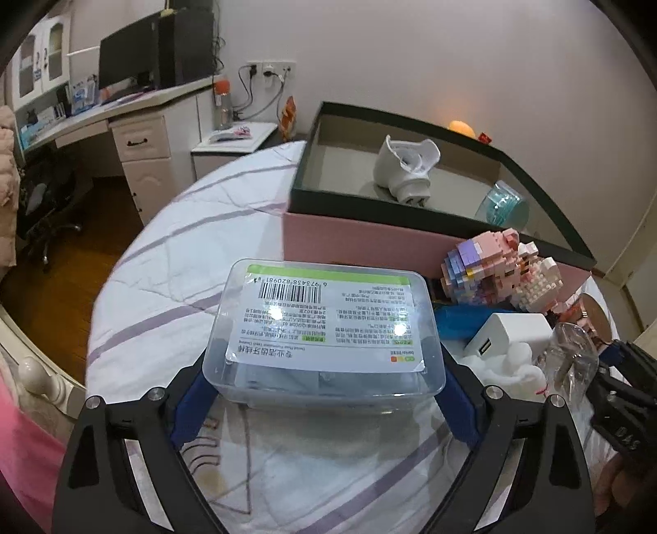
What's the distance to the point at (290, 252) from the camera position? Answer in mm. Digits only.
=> 145
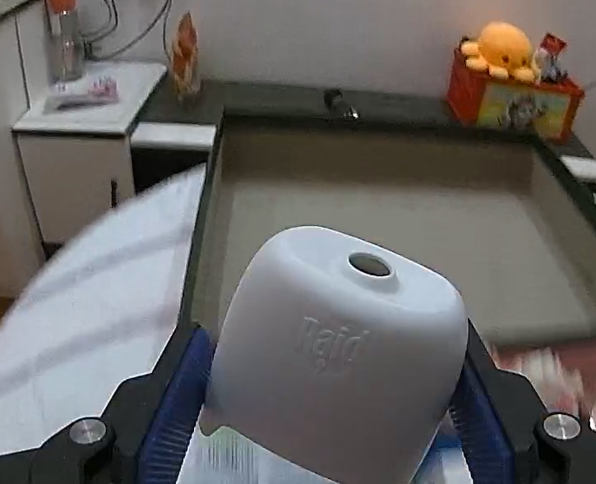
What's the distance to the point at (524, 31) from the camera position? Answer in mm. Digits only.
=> 1257
